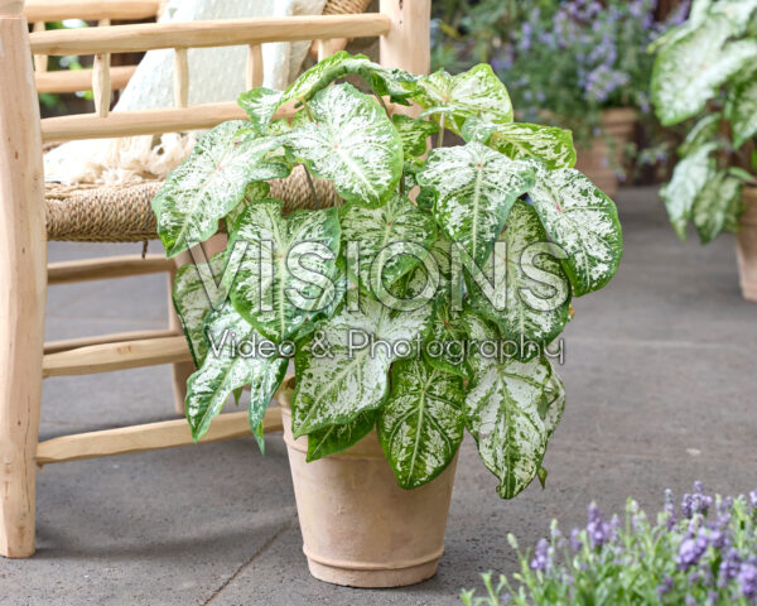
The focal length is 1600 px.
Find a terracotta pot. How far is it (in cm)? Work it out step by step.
Position in the image: (366, 515)
Edges: (278, 399), (432, 573)
Apparent size = √((432 − 278)² + (573 − 399)²) = 232 px
Actual size ≈ 26.2 cm
Distance from the camera = focal length × actual size / apparent size = 1600 × 26.2 / 232 = 180.7 cm
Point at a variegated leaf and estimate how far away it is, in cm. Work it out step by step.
Position in the image: (322, 80)
Edges: (239, 102), (411, 75)
Apparent size = √((411 − 239)² + (102 − 75)²) = 174 px
Actual size ≈ 19.1 cm
Distance from the camera = focal length × actual size / apparent size = 1600 × 19.1 / 174 = 175.6 cm
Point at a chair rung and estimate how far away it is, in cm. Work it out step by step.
Position in the image: (148, 437)
Edges: (37, 452), (279, 419)
Apparent size = √((279 − 37)² + (452 − 419)²) = 244 px
Actual size ≈ 30.1 cm
Distance from the camera = focal length × actual size / apparent size = 1600 × 30.1 / 244 = 197.4 cm
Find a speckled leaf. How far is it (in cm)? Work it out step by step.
Position in the image: (525, 285)
Edges: (520, 201), (529, 359)
Apparent size = √((529 − 520)² + (359 − 201)²) = 158 px
Actual size ≈ 16.9 cm
Distance from the camera = focal length × actual size / apparent size = 1600 × 16.9 / 158 = 171.1 cm
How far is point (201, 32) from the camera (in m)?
1.887
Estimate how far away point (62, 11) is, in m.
2.474
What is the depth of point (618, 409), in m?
2.506
